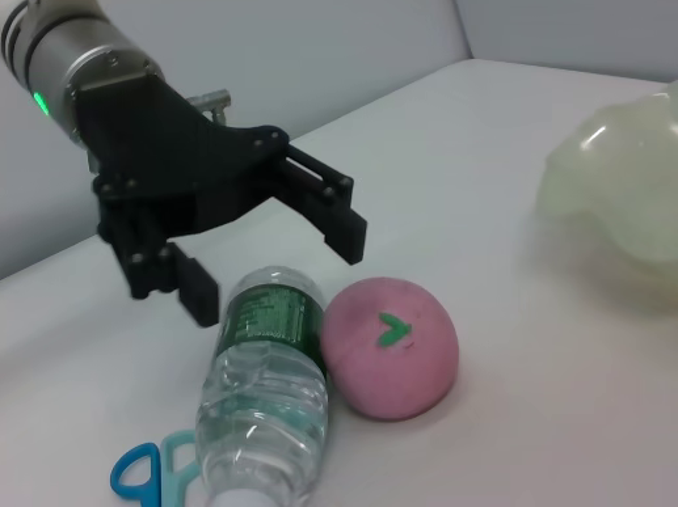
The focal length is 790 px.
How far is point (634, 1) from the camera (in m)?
0.621
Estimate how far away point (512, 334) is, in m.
0.408
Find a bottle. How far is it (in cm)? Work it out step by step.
Pixel: (262, 415)
Edges: (203, 387), (325, 387)
Size in the image = 325 - 203 = 122 px
True size ≈ 5.7 cm
Distance from the camera = focal length × true size / size in the image = 790 × 5.7 / 122 = 36.9 cm
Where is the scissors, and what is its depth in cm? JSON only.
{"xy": [167, 486], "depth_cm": 39.3}
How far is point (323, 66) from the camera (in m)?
0.849
